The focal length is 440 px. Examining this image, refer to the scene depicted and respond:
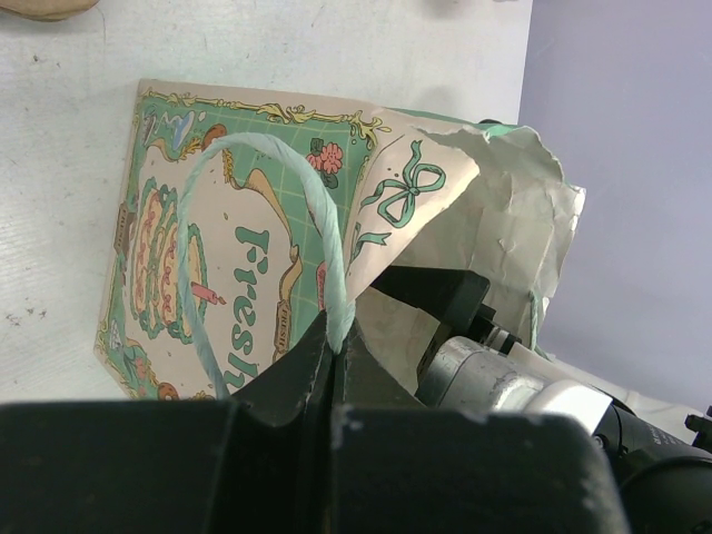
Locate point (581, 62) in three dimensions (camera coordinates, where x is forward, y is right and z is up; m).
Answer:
(0.622, 0.327, 0.301)

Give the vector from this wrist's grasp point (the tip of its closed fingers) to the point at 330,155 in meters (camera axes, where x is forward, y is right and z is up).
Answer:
(0.014, -0.003, 0.061)

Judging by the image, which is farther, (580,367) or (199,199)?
(580,367)

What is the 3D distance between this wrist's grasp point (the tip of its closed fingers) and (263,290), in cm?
4.5

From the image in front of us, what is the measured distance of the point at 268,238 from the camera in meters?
0.18

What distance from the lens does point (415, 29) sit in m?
0.46

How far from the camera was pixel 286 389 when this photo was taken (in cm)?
8.2

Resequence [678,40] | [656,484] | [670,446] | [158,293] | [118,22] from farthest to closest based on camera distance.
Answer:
[678,40]
[118,22]
[158,293]
[670,446]
[656,484]

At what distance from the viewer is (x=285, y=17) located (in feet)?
1.17

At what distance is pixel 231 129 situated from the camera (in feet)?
0.69

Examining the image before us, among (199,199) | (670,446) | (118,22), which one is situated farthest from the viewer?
(118,22)

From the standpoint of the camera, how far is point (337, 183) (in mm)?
157

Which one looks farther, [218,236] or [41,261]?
[41,261]

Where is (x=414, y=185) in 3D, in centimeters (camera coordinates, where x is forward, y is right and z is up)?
(13.9, 1.9, 2.7)

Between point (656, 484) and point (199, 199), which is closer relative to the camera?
point (656, 484)

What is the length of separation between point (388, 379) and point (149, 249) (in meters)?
0.21

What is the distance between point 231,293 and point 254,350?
0.097 ft

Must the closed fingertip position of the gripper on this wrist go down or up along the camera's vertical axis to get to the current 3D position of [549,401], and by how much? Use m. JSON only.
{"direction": "down", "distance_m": 0.035}

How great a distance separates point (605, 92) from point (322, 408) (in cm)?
70.3

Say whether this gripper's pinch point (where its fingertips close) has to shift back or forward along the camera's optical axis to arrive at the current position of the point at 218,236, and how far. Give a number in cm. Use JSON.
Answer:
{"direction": "forward", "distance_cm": 5.4}

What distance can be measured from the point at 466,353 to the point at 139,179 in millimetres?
225

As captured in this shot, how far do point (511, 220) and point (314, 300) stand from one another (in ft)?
0.39

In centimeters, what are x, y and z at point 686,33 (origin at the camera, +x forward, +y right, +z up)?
(53.2, 40.9, 29.2)

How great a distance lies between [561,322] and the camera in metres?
0.79

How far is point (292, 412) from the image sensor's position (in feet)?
0.23

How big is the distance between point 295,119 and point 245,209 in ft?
0.14

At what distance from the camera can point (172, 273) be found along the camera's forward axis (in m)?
0.23
